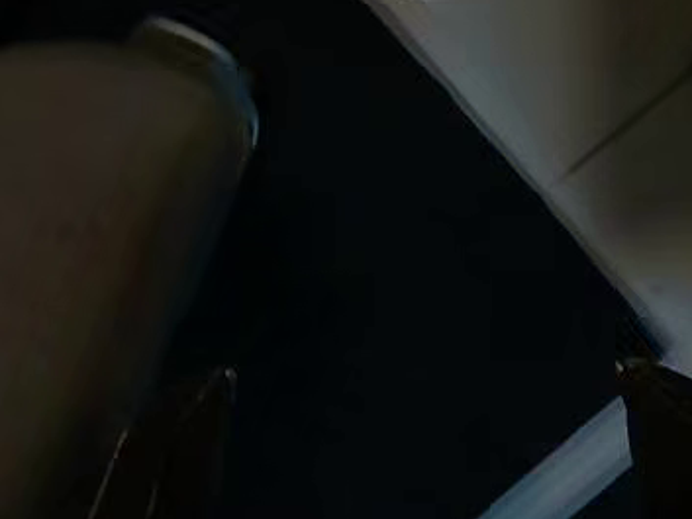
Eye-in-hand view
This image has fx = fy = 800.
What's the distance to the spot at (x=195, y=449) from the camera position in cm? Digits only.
8.7
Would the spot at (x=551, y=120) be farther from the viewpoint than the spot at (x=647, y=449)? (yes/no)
yes
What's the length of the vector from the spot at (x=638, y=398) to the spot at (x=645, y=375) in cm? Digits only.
0.4
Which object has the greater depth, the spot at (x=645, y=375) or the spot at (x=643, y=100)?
spot at (x=643, y=100)
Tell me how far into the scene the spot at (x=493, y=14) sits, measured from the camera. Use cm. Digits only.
69.7
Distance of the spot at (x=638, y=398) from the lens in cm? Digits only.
10.2
